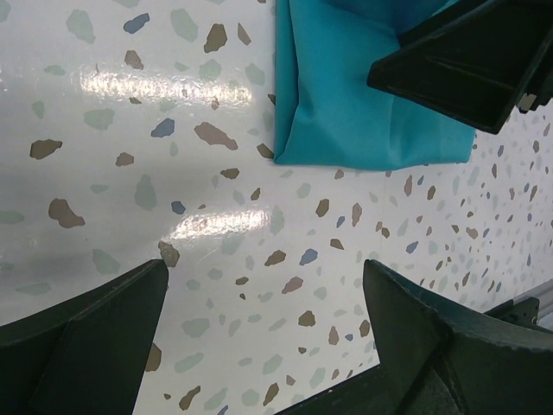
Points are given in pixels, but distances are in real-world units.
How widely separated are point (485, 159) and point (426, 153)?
0.510ft

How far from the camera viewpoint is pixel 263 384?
27.7 cm

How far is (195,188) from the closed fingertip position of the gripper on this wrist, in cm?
9.3

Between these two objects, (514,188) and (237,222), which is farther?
(514,188)

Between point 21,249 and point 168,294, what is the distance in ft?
0.277

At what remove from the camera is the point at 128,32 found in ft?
0.599

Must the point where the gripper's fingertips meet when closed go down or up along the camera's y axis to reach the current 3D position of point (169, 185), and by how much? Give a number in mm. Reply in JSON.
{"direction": "up", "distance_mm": 40}

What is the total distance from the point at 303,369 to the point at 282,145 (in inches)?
7.77

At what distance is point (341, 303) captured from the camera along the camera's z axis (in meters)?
0.309

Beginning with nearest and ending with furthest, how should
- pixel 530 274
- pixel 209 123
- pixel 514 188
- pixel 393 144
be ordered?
pixel 209 123 < pixel 393 144 < pixel 514 188 < pixel 530 274

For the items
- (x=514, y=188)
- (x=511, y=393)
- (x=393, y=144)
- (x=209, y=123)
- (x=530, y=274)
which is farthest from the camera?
(x=530, y=274)

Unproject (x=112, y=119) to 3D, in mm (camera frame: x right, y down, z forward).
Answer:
(-94, -50, 186)

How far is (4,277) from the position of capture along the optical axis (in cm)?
17.2

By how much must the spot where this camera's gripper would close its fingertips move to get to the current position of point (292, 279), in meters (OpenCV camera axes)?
(0.017, 0.032, 0.126)

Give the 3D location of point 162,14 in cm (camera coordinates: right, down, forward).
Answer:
(-6.8, -11.2, 19.0)

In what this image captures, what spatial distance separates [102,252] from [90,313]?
0.121 m

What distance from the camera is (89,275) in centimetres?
19.3

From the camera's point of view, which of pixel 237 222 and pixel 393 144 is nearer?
pixel 237 222

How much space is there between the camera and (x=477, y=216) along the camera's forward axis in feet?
1.350

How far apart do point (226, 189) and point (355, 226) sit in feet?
0.425

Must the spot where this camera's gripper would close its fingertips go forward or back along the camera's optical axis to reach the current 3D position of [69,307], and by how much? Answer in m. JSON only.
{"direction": "back", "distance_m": 0.058}

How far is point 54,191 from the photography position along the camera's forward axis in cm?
17.7

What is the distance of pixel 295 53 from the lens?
231mm

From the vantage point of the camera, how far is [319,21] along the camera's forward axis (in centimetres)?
21.6

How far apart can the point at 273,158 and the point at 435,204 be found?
8.18 inches

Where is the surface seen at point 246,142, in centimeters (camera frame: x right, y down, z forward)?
(-2.4, -4.7, 23.2)
